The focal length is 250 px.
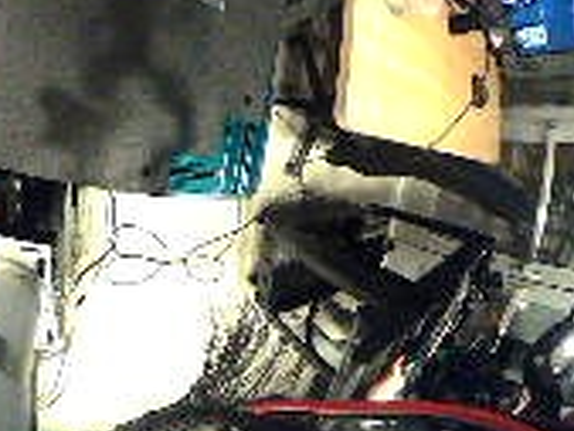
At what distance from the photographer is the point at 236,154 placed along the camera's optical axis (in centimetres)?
29.6

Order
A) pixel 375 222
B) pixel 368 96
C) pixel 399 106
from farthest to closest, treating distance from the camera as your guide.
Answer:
pixel 375 222
pixel 399 106
pixel 368 96

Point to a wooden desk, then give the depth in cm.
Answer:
(412, 59), 44.0 cm

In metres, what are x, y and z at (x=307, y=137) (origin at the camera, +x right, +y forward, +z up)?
(0.112, 1.275, 0.394)

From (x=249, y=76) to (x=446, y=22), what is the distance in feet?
2.28

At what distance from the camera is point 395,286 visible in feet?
2.34

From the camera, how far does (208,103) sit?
0.23 metres

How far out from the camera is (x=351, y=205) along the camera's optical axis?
1.73 meters

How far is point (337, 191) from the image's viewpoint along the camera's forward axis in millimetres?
1610

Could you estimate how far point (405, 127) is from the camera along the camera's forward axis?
477 mm

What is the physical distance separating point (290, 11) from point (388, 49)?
0.39 m

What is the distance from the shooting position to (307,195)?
1464 millimetres

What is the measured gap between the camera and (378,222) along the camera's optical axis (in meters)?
1.62

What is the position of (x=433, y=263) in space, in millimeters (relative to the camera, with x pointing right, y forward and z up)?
(1140, 1962, -447)

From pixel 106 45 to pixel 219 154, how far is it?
16.5 centimetres

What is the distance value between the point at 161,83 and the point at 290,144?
3.685 feet

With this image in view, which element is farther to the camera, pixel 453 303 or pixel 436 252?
pixel 436 252

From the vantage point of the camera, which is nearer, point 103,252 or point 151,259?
point 103,252

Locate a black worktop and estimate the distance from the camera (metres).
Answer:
(191, 22), 0.189 metres
